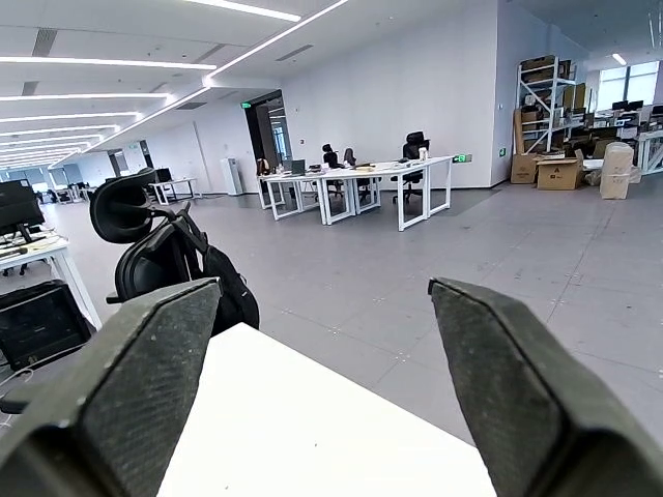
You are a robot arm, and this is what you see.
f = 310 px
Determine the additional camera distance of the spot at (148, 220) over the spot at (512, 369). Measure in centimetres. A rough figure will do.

The depth gap between the spot at (512, 369) and the farther spot at (148, 220) is 75 centimetres.

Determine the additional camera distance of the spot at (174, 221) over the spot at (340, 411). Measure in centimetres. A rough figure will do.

The depth gap between the spot at (340, 411) and the farther spot at (174, 221) is 35 centimetres.

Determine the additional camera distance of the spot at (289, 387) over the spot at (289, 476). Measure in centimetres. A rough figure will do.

The depth gap between the spot at (289, 476) and the farther spot at (289, 387) is 14 centimetres.

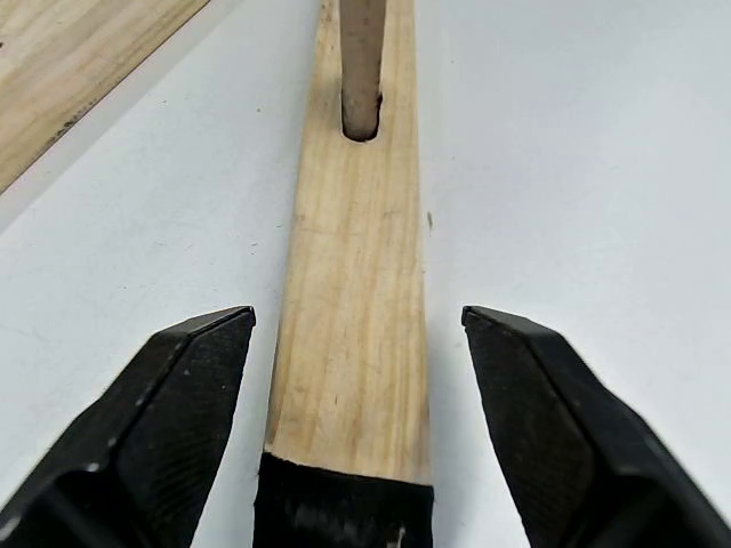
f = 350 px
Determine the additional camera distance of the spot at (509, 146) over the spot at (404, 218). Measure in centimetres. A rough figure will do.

The depth gap between the spot at (404, 218) and the farther spot at (509, 146) is 4 centimetres.

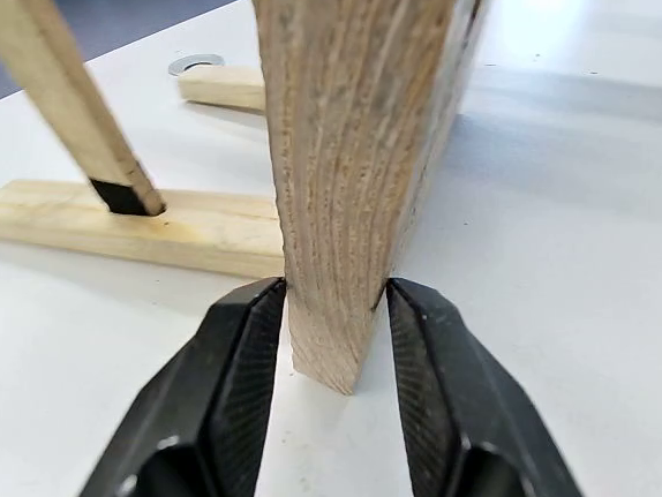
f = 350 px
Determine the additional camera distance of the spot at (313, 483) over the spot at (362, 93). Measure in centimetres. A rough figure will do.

The depth gap between the spot at (362, 93) and the farther spot at (313, 483) is 5 centimetres.

